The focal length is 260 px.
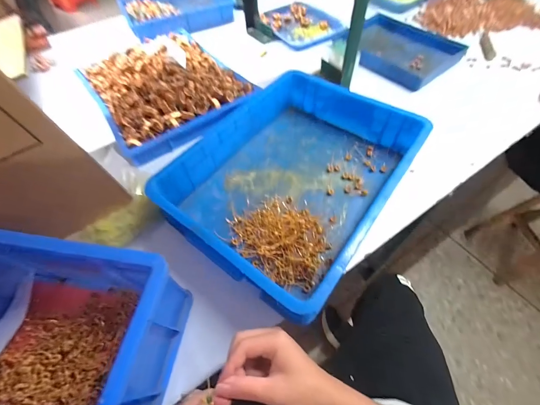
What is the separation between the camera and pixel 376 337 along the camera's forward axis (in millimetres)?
585

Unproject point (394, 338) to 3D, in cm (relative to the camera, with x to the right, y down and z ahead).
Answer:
(27.0, 29.4, 55.9)

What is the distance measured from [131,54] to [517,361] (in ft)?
5.171

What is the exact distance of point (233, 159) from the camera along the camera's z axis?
54.8cm

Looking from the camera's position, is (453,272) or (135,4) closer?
(135,4)

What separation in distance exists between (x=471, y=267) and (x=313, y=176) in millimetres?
1016

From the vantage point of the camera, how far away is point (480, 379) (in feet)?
2.921

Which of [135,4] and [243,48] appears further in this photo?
[135,4]

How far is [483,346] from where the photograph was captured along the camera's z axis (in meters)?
0.938

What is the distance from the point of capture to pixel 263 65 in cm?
77.0

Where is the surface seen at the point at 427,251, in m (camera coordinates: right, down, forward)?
(0.702, 0.218, 1.152)

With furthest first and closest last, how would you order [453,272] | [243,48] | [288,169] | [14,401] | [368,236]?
1. [453,272]
2. [243,48]
3. [288,169]
4. [368,236]
5. [14,401]

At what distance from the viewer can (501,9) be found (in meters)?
0.837

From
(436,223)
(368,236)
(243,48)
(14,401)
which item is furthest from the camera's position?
(436,223)

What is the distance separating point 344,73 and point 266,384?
2.172ft

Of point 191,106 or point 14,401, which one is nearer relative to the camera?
point 14,401

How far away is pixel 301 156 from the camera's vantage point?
1.798 ft

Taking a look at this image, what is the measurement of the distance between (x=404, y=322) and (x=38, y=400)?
0.620 meters

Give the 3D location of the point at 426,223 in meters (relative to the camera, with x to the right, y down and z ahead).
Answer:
(0.737, 0.101, 1.210)

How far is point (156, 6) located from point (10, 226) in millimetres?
930

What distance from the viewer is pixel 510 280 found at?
104.1cm

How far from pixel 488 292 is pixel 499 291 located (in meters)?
0.049

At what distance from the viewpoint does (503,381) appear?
2.920 ft
